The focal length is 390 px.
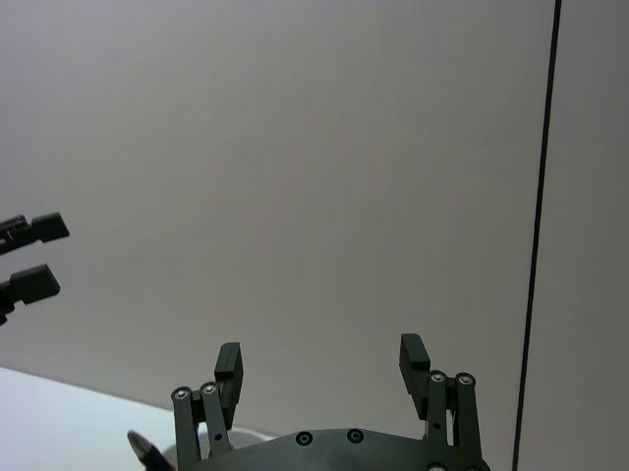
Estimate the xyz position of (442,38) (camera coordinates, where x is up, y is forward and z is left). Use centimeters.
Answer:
(16.6, 32.4, -11.0)

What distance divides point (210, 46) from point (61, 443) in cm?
50.6

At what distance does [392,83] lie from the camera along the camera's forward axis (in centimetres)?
34.6

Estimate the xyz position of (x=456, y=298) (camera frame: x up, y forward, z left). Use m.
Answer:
(-0.059, 0.360, -0.134)

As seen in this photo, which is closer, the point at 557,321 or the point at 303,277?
the point at 557,321

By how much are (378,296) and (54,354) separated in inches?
20.15

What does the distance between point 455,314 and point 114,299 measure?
1.414 ft

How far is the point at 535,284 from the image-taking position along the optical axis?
0.332m

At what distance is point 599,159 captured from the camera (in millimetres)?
299

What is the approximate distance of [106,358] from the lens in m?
0.545

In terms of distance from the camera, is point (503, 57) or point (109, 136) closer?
point (503, 57)

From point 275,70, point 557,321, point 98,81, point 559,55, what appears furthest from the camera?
point 98,81

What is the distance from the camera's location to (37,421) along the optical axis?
1.677 feet

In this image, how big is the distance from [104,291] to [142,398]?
0.159 m

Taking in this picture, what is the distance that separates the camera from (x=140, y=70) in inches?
17.29

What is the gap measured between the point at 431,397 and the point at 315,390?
32.9 centimetres

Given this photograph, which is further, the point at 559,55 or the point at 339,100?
the point at 339,100

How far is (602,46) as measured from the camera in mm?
285

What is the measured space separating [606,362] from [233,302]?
36.6cm

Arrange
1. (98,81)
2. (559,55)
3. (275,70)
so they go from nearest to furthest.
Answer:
(559,55) < (275,70) < (98,81)

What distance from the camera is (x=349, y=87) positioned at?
1.183 ft

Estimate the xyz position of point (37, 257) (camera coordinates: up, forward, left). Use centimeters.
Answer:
(-3.1, 55.2, 39.5)

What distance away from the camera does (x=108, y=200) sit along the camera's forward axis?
1.611 ft
